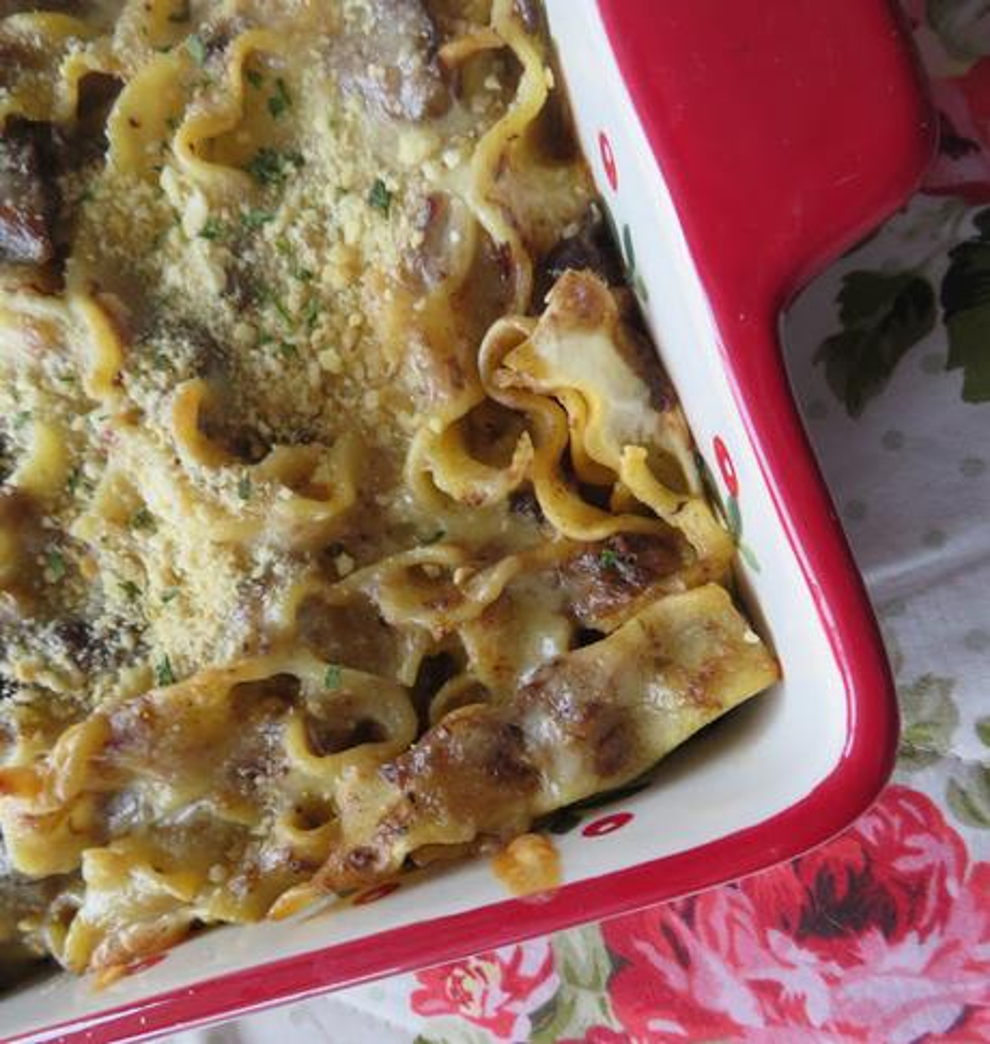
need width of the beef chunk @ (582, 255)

1.9 cm.

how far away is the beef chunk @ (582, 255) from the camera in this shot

45.9 cm.

